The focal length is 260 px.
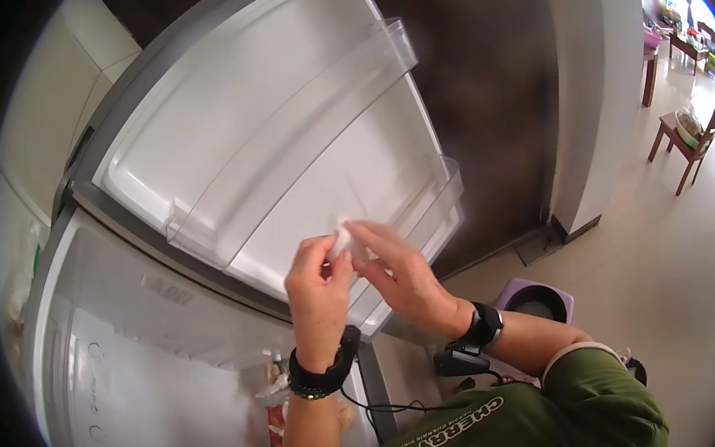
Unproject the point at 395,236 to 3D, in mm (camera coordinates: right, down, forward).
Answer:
(41, 14, 279)

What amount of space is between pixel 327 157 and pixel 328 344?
26.8 centimetres

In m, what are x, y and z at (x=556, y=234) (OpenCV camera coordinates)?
(1.050, 0.050, 1.075)

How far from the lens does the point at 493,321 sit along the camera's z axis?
0.243 metres

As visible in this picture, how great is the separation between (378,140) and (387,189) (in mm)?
107

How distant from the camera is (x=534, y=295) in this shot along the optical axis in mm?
734

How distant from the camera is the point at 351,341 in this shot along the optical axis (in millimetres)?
286

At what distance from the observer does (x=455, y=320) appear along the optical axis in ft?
0.803

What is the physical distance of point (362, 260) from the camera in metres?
0.272

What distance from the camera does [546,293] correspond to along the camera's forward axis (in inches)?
28.26

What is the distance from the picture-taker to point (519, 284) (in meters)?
0.735

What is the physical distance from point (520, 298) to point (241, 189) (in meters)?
0.874

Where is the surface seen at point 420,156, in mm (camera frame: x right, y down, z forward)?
(121, -132, 482)

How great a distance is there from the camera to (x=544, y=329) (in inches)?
9.17

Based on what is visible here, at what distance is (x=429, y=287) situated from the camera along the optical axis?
248 mm

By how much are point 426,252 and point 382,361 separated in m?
0.344
